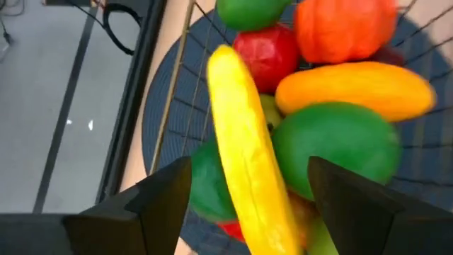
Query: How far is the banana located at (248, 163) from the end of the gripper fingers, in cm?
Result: The banana located at (248, 163) is 3.1 centimeters away.
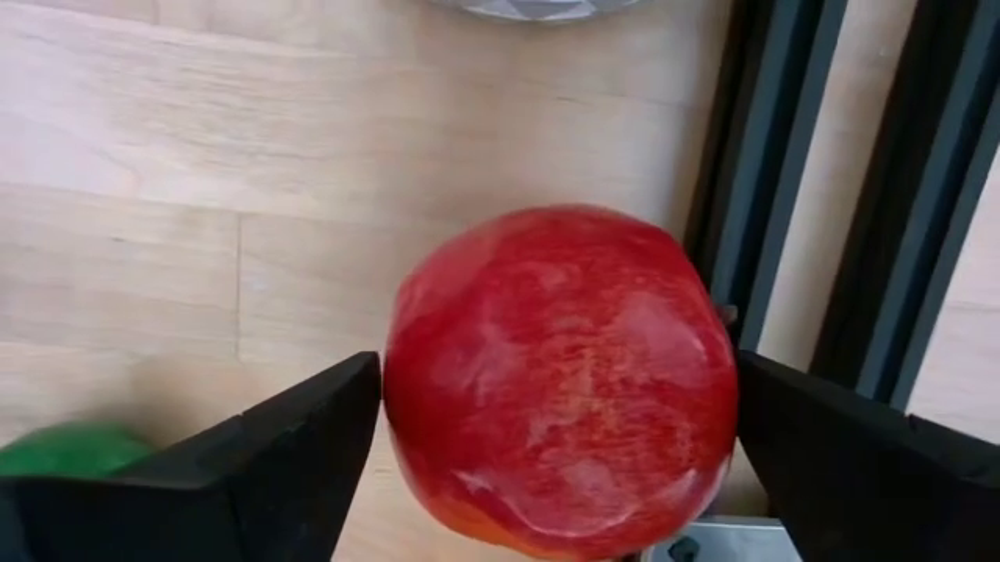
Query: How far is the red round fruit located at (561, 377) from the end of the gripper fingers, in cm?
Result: The red round fruit located at (561, 377) is 2.6 centimeters away.
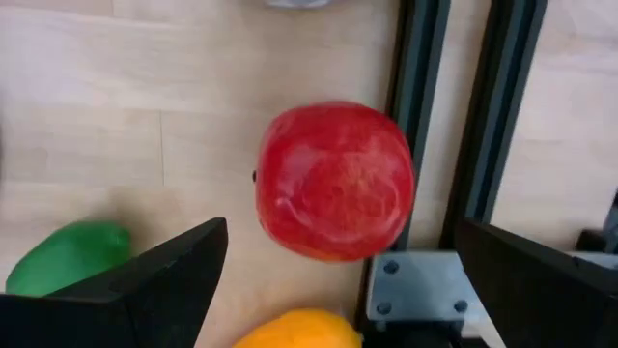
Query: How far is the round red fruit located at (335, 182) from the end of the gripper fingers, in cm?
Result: The round red fruit located at (335, 182) is 2.0 centimeters away.
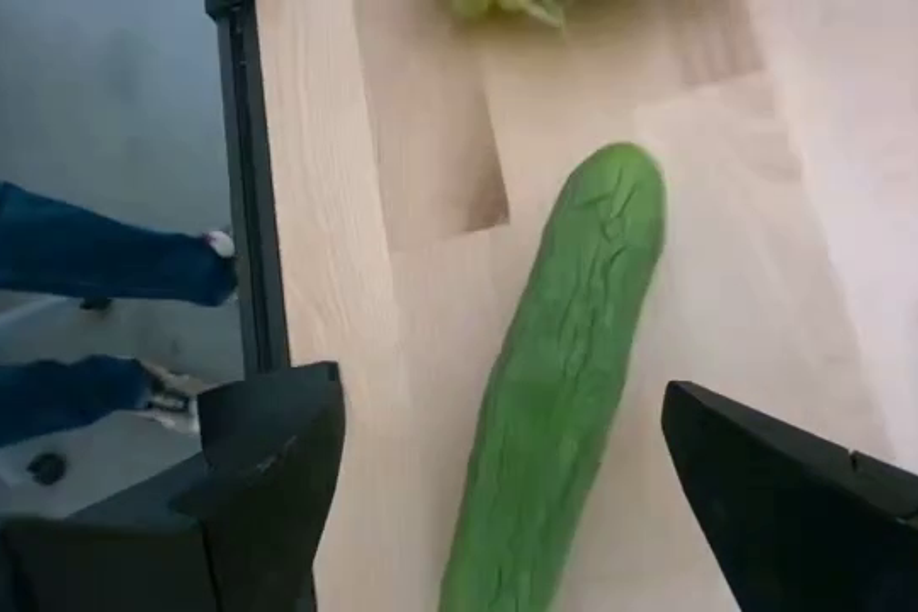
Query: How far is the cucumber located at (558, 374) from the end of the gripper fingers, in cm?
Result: The cucumber located at (558, 374) is 4.6 centimeters away.
